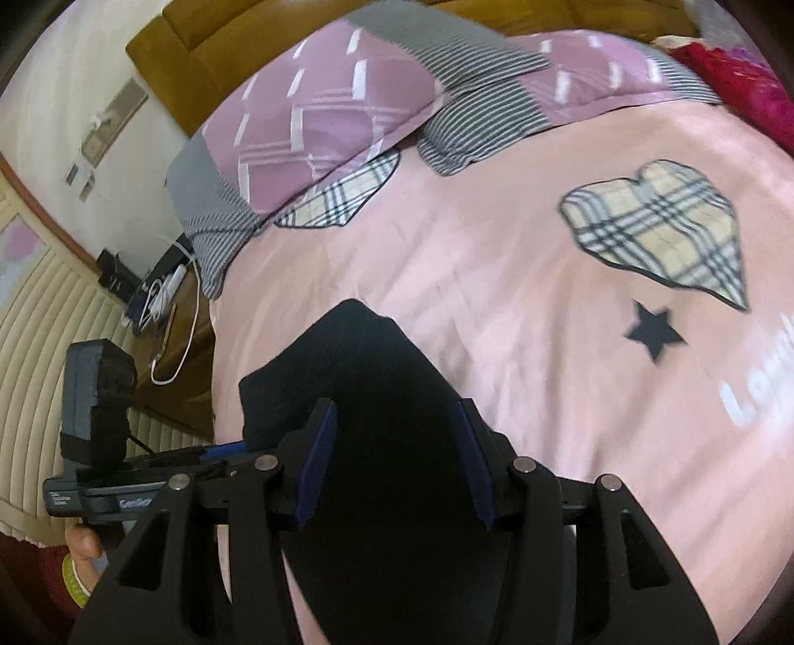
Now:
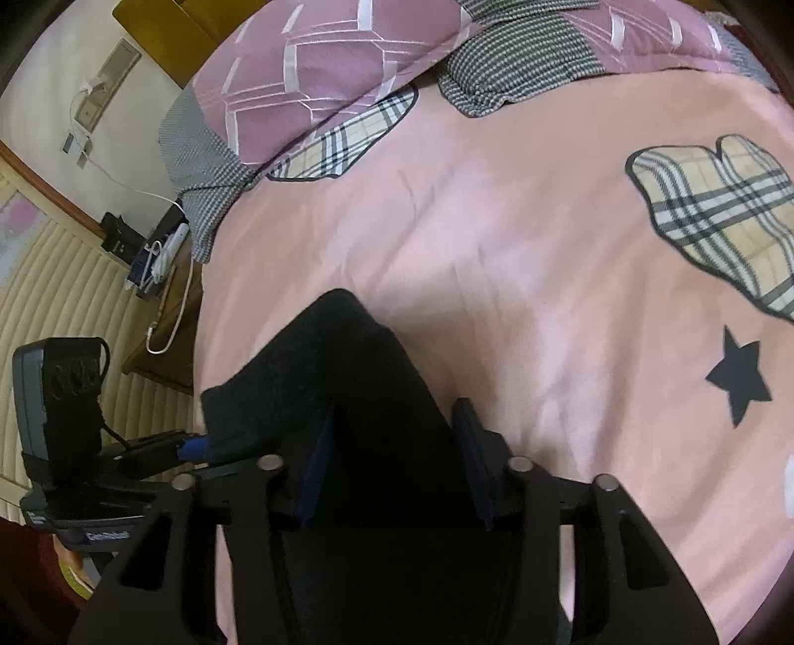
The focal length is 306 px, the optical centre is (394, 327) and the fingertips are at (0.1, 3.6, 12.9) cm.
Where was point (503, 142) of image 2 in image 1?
[470, 194]
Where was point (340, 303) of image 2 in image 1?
[354, 307]
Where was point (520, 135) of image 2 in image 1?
[482, 189]
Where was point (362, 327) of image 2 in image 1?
[374, 325]
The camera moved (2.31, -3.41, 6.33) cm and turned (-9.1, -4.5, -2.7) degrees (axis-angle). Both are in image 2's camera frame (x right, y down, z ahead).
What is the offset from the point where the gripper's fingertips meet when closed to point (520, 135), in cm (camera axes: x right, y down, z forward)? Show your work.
Match in image 1: (482, 189)
Lens distortion: too large to triangulate
Estimated depth ≈ 17.8 cm
Right of the camera ≈ 9.2 cm
Down from the camera ≈ -14.0 cm
From the fingertips = (right, down, depth) − fingertips = (9.2, -14.0, 17.8) − (0.1, 3.6, 12.9) = (9.1, -17.6, 4.9) cm
Between the fingers? no
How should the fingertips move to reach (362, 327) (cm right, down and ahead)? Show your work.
Match in image 1: (374, 325)
Lens distortion: small
Without the rotation = (374, 325) rotated by (9.1, 4.5, 2.7) degrees = (399, 276)
Parallax in y = 276 − 327 = -51 px
Pixels from centre = 276 − 327 = -51 px
Depth = (focal length × move down − pixels from centre × move ahead) ÷ parallax = (306 × (-3.41) − (-51) × 6.33) ÷ (-51) = (-1043.46 − (-322.83)) ÷ (-51) = -720.63 ÷ (-51) = 14.1 cm
Right of the camera = (x − centre x) × depth ÷ focal length = (362 − 394) × 14.1 ÷ 306 = -1.5 cm
Down from the camera = (y − centre y) × depth ÷ focal length = (327 − 327) × 14.1 ÷ 306 = 0.0 cm
From the fingertips = (right, down, depth) − fingertips = (-1.5, 0.0, 14.1) − (0.1, 3.6, 12.9) = (-1.6, -3.6, 1.2) cm
Between the fingers? no
